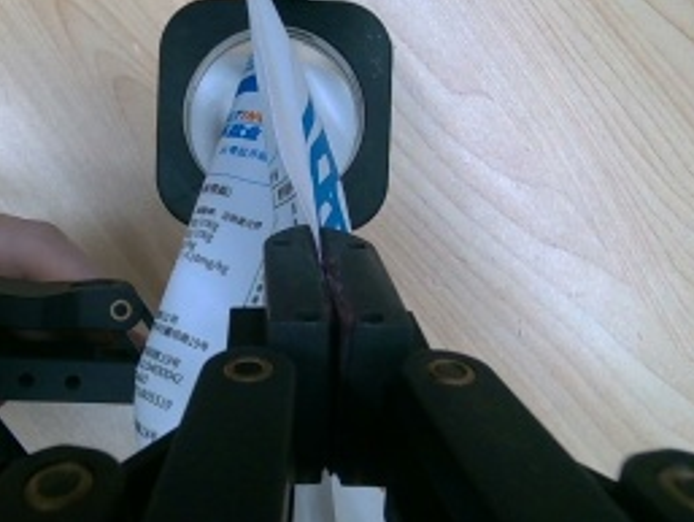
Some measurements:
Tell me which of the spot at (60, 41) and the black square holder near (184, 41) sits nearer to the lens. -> The black square holder near (184, 41).
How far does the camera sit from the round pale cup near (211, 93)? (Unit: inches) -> About 7.3in.
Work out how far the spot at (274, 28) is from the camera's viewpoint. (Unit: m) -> About 0.123m.
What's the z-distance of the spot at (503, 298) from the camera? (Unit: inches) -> About 11.0in.
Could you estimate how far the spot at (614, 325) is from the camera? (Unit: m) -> About 0.289m.
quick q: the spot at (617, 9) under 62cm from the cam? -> Yes.
